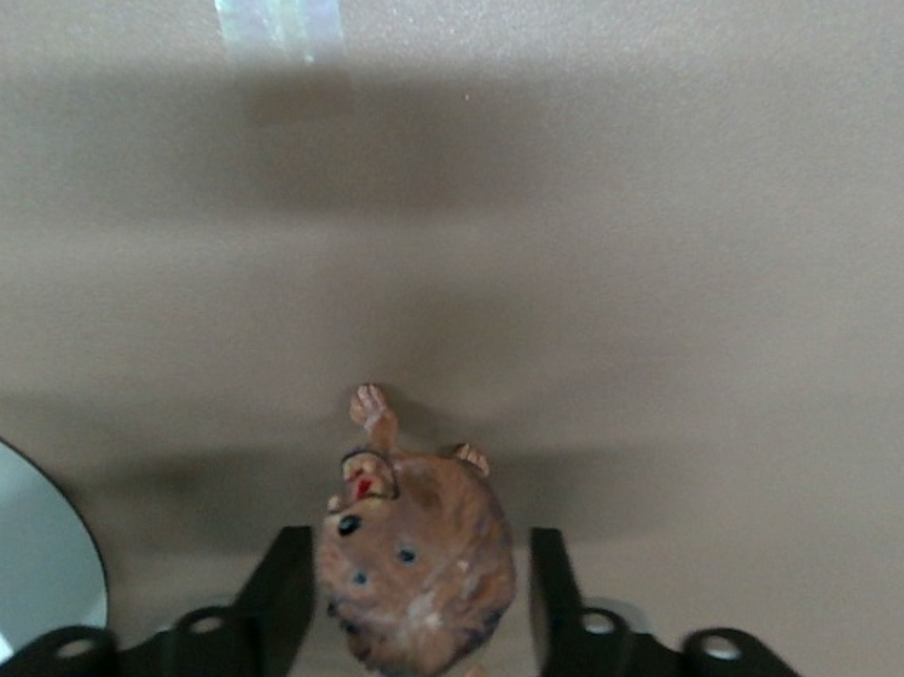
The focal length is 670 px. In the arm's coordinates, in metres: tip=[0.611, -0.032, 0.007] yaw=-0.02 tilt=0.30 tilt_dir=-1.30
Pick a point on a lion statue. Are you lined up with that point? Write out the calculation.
Lion statue: pixel (414, 553)
Where the gripper would land: (420, 564)
Offset right in the image: about -0.001 m
Offset up in the image: about 0.048 m
Image right, in the arm's axes = (cos(yaw), sin(yaw)) = (cos(-0.02), sin(-0.02)) = (1.000, -0.020)
Image up, in the arm's axes = (-sin(yaw), cos(yaw)) = (0.020, 1.000)
Move = offset right * image right + offset up * image up = -0.001 * (1.000, -0.020) + 0.048 * (0.020, 1.000) = (0.000, 0.048) m
Goal = tip + move = (0.611, -0.032) + (0.000, 0.048) = (0.611, 0.016) m
Length of the move = sqrt(0.000^2 + 0.048^2) = 0.048 m
Lined up (within 0.02 m)? 0.048 >= 0.02, so no
